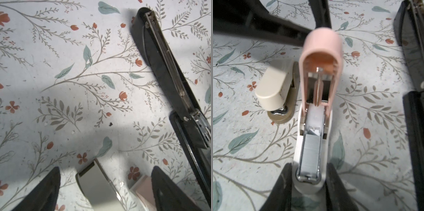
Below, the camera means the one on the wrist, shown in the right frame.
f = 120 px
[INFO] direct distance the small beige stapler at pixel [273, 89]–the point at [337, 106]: 6.8 cm
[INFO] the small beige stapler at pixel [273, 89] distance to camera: 9.3 cm
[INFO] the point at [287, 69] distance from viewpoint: 11.0 cm
